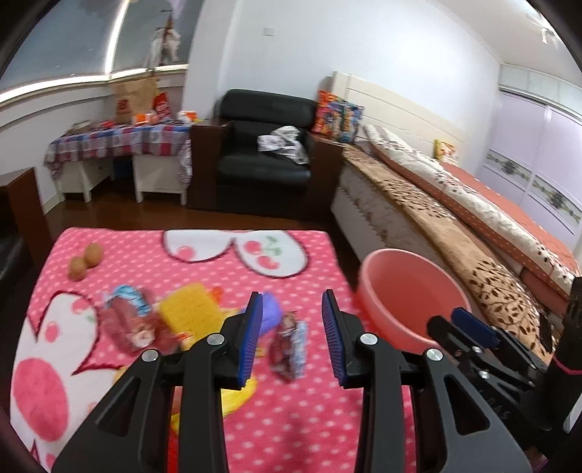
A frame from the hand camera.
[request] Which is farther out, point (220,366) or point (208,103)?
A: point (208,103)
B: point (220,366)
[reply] A
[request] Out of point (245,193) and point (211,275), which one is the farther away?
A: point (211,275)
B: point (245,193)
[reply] B
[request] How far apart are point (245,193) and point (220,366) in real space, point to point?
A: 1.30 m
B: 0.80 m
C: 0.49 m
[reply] A
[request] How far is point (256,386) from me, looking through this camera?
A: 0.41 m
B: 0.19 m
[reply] B
